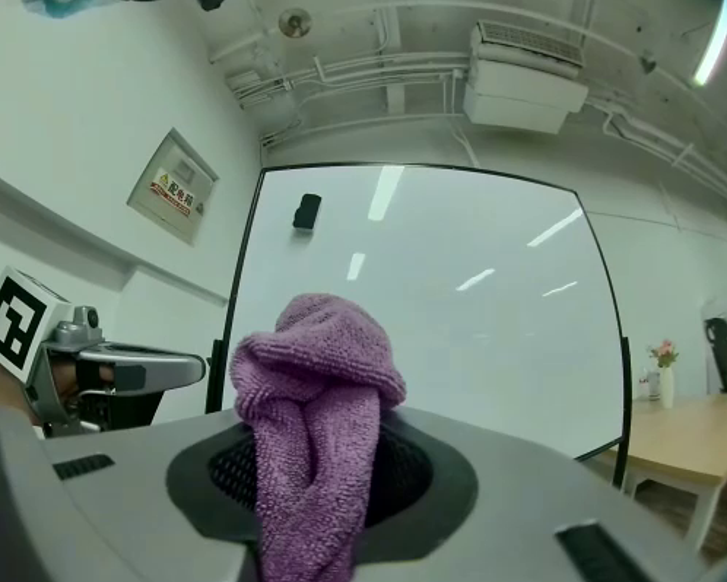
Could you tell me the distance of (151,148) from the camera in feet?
2.190

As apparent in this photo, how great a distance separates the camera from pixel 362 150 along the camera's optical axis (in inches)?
66.61

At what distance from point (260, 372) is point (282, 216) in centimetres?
60.5

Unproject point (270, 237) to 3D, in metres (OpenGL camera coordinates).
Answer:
(-0.251, 0.151, -0.561)

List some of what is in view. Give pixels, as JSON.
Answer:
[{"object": "cloth", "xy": [313, 423]}]

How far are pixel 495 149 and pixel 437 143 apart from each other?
490mm

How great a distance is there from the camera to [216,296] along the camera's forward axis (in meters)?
1.230

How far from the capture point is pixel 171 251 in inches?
33.84

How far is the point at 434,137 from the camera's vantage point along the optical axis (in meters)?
1.659

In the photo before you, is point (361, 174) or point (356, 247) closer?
point (356, 247)

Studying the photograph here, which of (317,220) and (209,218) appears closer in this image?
(317,220)

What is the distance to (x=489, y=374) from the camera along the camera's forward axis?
19.07 inches

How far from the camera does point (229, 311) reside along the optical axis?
0.489m

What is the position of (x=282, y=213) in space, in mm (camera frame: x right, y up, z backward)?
(-228, 226, -587)

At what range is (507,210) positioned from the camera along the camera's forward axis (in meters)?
0.633

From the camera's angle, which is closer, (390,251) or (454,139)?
(390,251)

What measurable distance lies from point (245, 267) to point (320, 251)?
0.205 metres

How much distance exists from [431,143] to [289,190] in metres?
1.595
